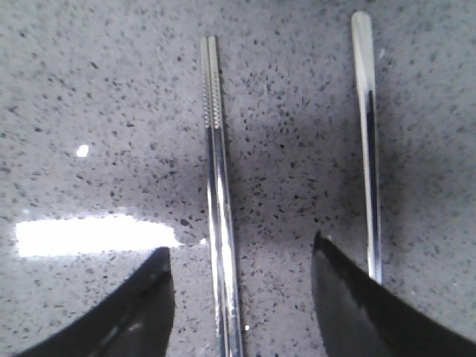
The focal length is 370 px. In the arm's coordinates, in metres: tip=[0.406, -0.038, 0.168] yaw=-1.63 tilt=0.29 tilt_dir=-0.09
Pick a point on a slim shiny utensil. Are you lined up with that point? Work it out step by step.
Slim shiny utensil: pixel (222, 241)
Going straight down, the gripper lands at: (242, 229)
Gap right in the picture ≈ -0.010 m
Gap up in the picture ≈ -0.006 m
Picture right, in the arm's axes = (cos(yaw), sin(yaw)) = (cos(-1.63), sin(-1.63)) = (-0.059, -0.998)
Picture up, in the arm's axes = (-sin(yaw), cos(yaw)) = (0.998, -0.059)
Move = gap right × picture right + gap up × picture up = -0.010 × (-0.059, -0.998) + (-0.006) × (0.998, -0.059) = (-0.005, 0.010) m
Goal = tip + move = (0.406, -0.038) + (-0.005, 0.010) = (0.401, -0.028) m
Length of the move = √((-0.005)² + 0.010²) = 0.011 m
Lined up (within 0.02 m)? 0.011 < 0.02, so yes
